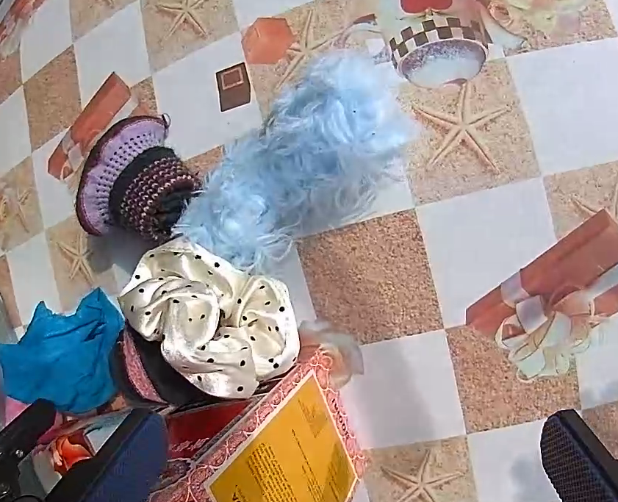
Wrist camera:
**Question:** How far away from the viewer does the spot at (x=425, y=325) sit?
**Answer:** ~22cm

**Question:** Guess how far the spot at (x=88, y=101) is from the lens.
**Answer:** ~28cm

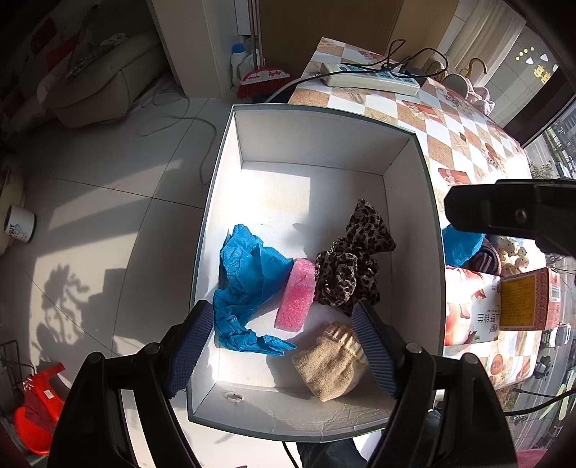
**Question:** How far away from the viewer does the spot at (x=148, y=132) sit?
**Answer:** ~95cm

**Question:** Guess how far the spot at (x=327, y=81) is from the lens.
**Answer:** ~32cm

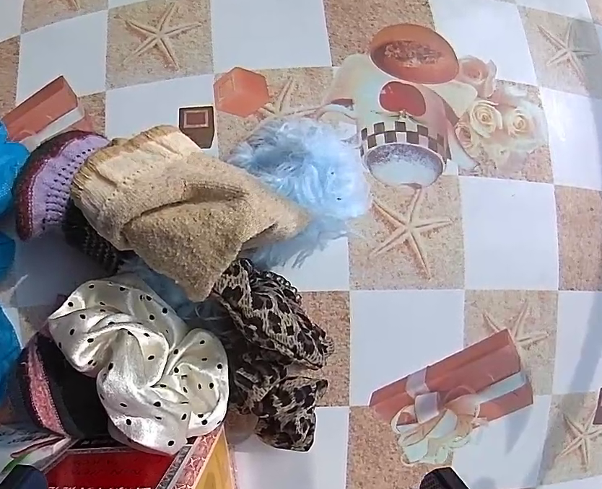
**Question:** How far away from the viewer does the spot at (x=97, y=63) sit?
**Answer:** ~24cm

**Question:** Guess how far the spot at (x=577, y=221) is from the lens.
**Answer:** ~24cm

